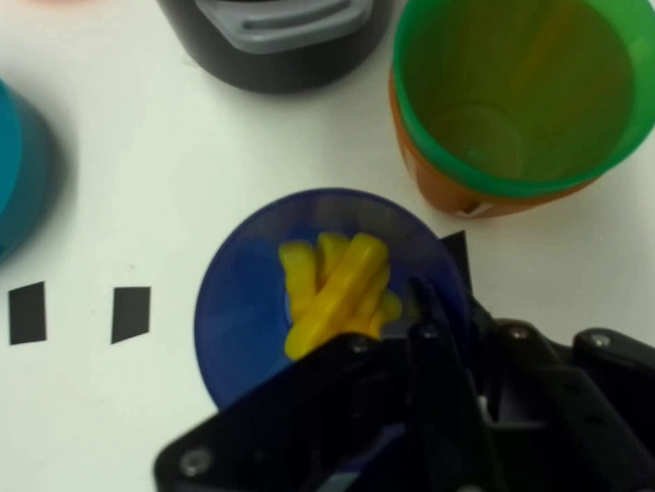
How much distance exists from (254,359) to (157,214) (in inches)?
4.40

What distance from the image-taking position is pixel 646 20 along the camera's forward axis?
143 millimetres

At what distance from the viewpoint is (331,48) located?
0.198 metres

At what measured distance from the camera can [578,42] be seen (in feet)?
0.532

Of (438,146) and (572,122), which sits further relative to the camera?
(572,122)

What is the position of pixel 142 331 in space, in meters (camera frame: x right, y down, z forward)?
(-0.086, 0.040, 0.236)

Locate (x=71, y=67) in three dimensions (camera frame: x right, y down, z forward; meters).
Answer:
(-0.133, -0.093, 0.265)

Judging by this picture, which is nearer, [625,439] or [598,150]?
[625,439]

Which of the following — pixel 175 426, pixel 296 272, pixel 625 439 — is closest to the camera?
pixel 625 439

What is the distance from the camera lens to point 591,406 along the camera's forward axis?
0.294 feet

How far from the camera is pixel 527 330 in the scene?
0.423ft

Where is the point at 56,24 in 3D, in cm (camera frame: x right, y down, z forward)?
(-14.4, -11.7, 27.1)

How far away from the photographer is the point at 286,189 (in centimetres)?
24.1

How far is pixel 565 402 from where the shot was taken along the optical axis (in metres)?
0.091

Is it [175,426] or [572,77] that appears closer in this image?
[572,77]

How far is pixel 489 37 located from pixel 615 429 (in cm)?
14.4

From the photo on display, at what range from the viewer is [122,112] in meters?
0.258

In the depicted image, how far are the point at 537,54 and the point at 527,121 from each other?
1.41 inches

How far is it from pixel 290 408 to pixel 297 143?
0.549 ft

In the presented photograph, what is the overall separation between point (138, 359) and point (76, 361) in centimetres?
3.0

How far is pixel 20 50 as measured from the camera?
27.0cm

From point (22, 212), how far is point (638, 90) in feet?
0.837

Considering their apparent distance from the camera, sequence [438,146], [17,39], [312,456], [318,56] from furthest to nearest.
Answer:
[17,39]
[318,56]
[438,146]
[312,456]
